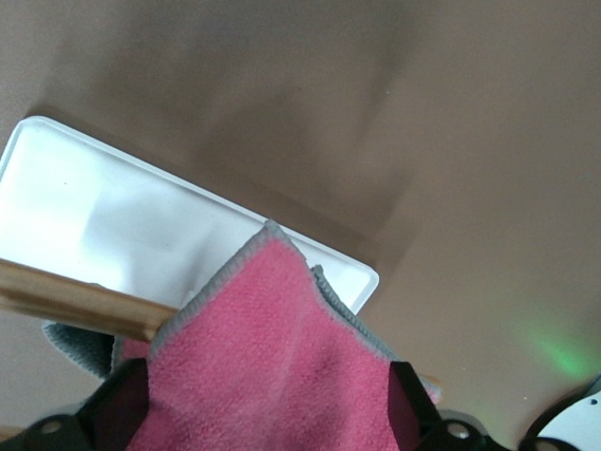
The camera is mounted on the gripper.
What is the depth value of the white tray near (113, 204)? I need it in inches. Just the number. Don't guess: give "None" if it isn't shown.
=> 8.6
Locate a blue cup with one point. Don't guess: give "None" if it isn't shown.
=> None
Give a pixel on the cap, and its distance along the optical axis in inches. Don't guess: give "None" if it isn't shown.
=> None
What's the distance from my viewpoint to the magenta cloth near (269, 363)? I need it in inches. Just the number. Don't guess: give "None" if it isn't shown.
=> 6.6
